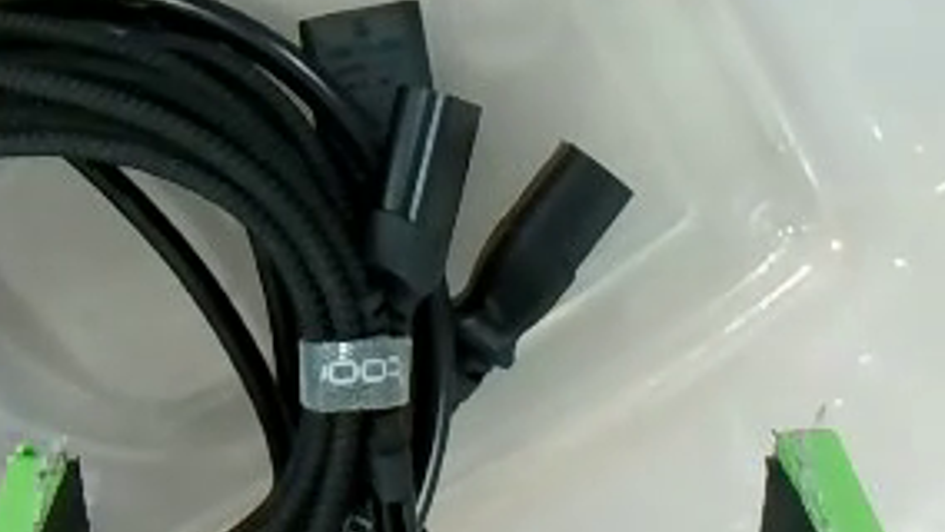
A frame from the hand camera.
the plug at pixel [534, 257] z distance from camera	22 centimeters
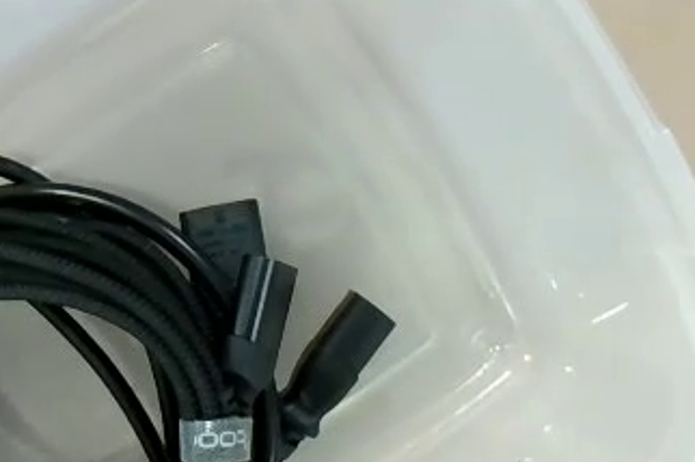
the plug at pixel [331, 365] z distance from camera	22 centimeters
